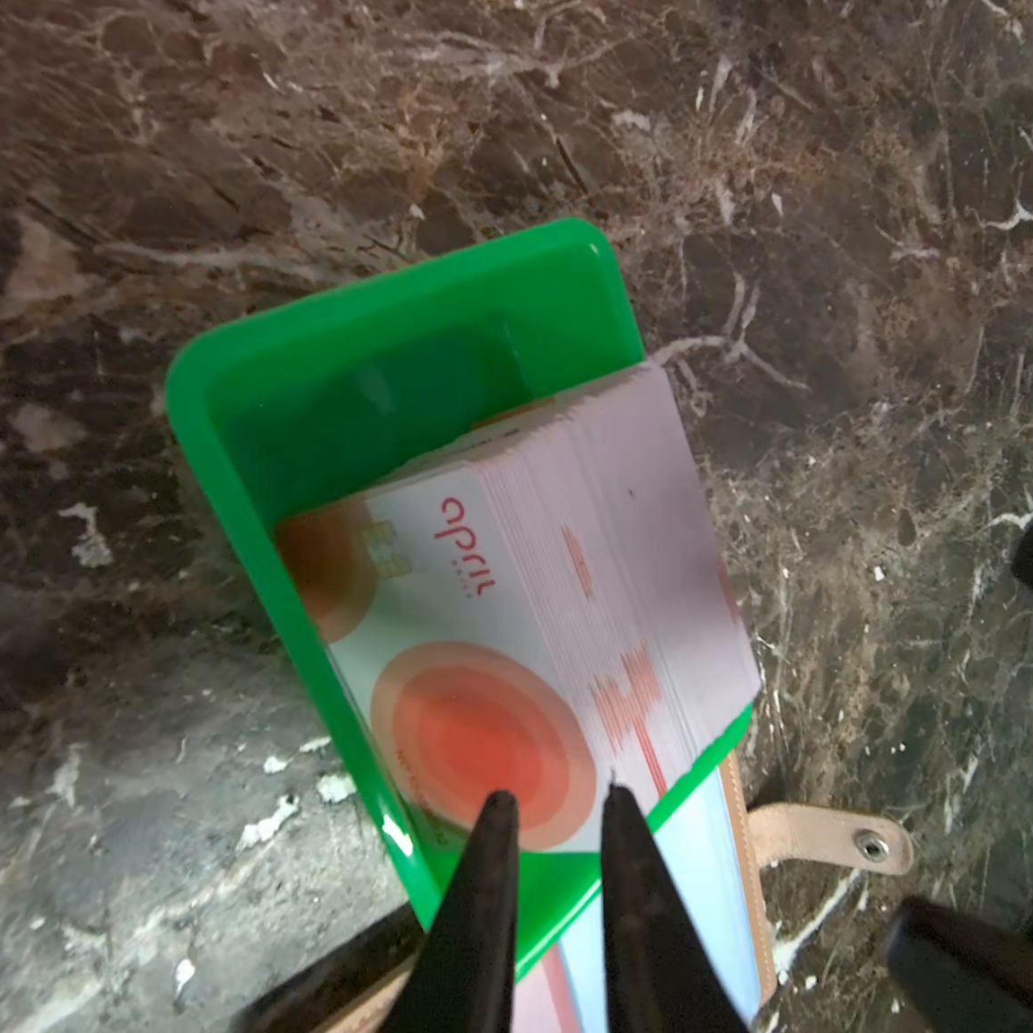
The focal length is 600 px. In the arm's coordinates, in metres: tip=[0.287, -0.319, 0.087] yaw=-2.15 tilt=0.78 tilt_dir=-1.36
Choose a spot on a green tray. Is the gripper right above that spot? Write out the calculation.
Green tray: at (341, 384)
Spot straight below the gripper: (445, 742)
Error right in the picture ≈ -0.017 m
Error up in the picture ≈ 0.075 m
Picture right, in the arm's axes = (cos(yaw), sin(yaw)) = (cos(-2.15), sin(-2.15)) = (-0.547, -0.837)
Picture up, in the arm's axes = (-sin(yaw), cos(yaw)) = (0.837, -0.547)
Move = error right × picture right + error up × picture up = -0.017 × (-0.547, -0.837) + 0.075 × (0.837, -0.547) = (0.072, -0.027) m
Target = tip + move = (0.287, -0.319) + (0.072, -0.027) = (0.359, -0.346) m
Length of the move = √(0.072² + (-0.027)²) = 0.077 m
Lined up (within 0.02 m)? 0.077 ≥ 0.02, so no
